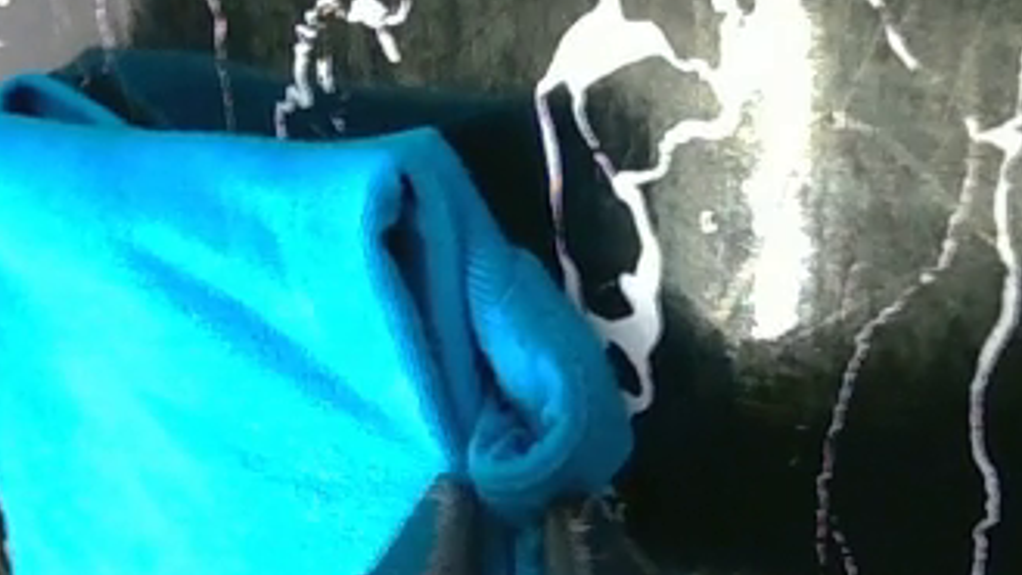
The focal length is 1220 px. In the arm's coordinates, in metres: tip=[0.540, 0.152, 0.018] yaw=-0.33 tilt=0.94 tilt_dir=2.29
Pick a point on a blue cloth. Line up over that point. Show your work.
Blue cloth: pixel (234, 340)
Going straight down, the gripper lands at: (560, 471)
Gap right in the image ≈ -0.043 m
Gap up in the image ≈ 0.009 m
Image right, in the arm's axes = (cos(yaw), sin(yaw)) = (cos(-0.33), sin(-0.33)) = (0.946, -0.324)
Image up, in the arm's axes = (-sin(yaw), cos(yaw)) = (0.324, 0.946)
Move = gap right × image right + gap up × image up = -0.043 × (0.946, -0.324) + 0.009 × (0.324, 0.946) = (-0.038, 0.022) m
New position = tip + move = (0.540, 0.152) + (-0.038, 0.022) = (0.502, 0.174) m
Length of the move = √((-0.038)² + 0.022²) = 0.044 m
Lined up before moving (within 0.02 m)? 0.044 ≥ 0.02, so no
